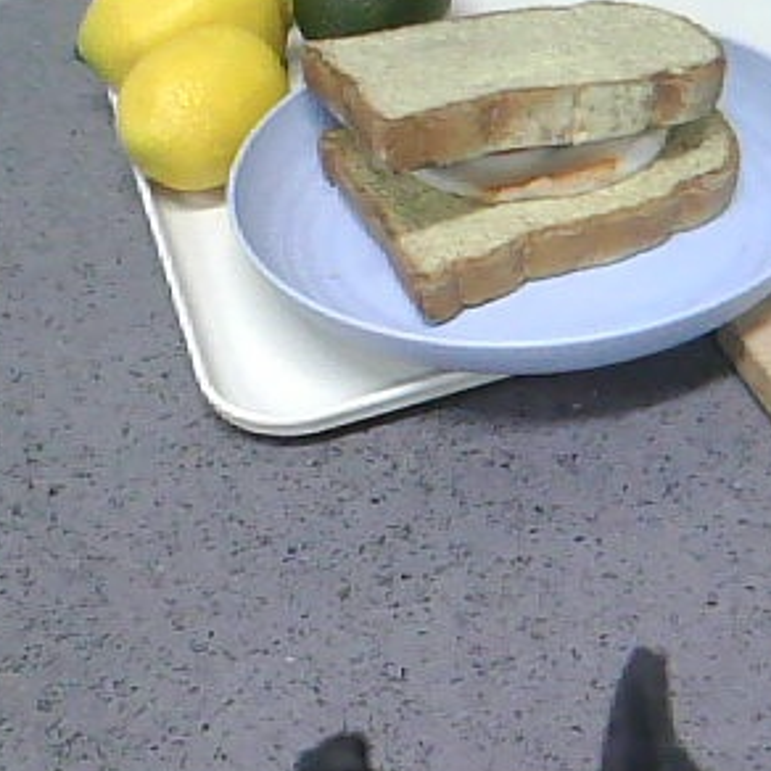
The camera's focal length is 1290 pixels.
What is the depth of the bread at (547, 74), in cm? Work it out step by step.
Actual size ~ 14.1 cm
Opposite edges: (330, 109), (722, 47)
Size in pixels = sqrt((722 - 330)**2 + (109 - 47)**2) = 397 px
Depth = focal length * actual size / size in pixels = 1290 * 14.1 / 397 = 45.8 cm
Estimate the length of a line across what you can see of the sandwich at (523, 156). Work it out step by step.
Actual size ~ 14.8 cm
Opposite edges: (338, 187), (726, 123)
Size in pixels = sqrt((726 - 338)**2 + (187 - 123)**2) = 393 px
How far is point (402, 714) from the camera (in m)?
0.367
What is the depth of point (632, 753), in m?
0.125
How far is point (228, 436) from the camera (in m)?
0.442
